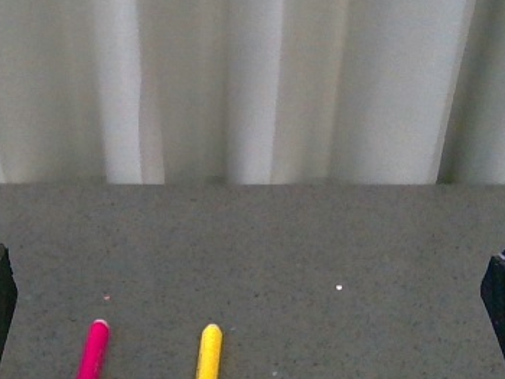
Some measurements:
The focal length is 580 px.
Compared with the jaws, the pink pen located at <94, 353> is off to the left.
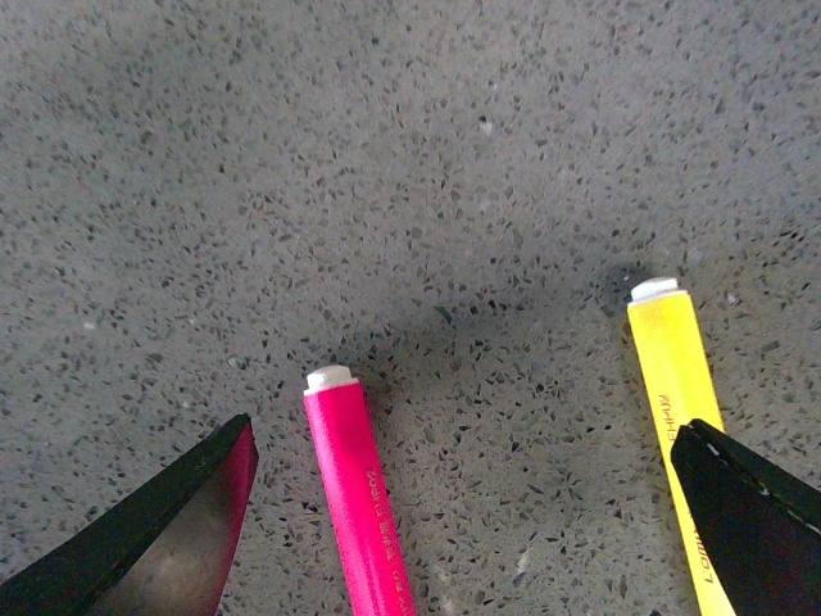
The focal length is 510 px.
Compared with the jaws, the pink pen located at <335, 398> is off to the left.
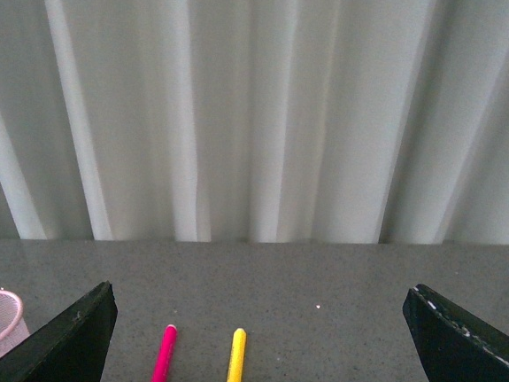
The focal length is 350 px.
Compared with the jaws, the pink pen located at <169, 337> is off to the left.
